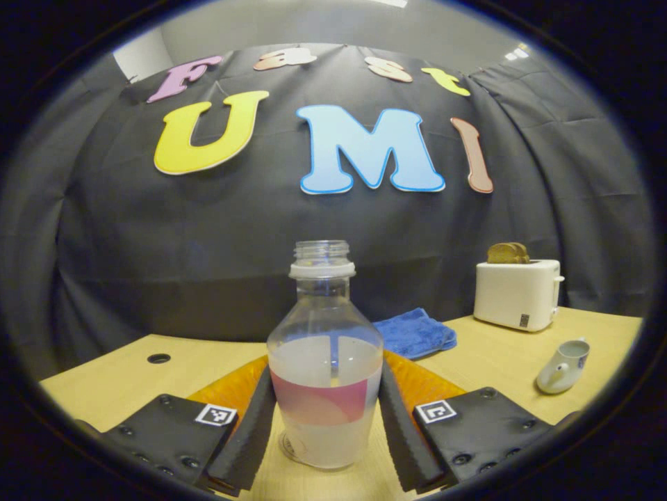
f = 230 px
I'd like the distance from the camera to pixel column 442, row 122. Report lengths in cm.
Maybe 57.8 cm.
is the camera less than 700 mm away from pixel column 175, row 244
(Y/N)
Y
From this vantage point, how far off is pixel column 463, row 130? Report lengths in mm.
Around 598 mm.
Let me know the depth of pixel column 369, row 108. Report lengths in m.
0.532 m from the camera.
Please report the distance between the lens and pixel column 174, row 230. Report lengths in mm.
About 433 mm from the camera.
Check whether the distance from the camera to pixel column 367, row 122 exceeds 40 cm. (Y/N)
Y
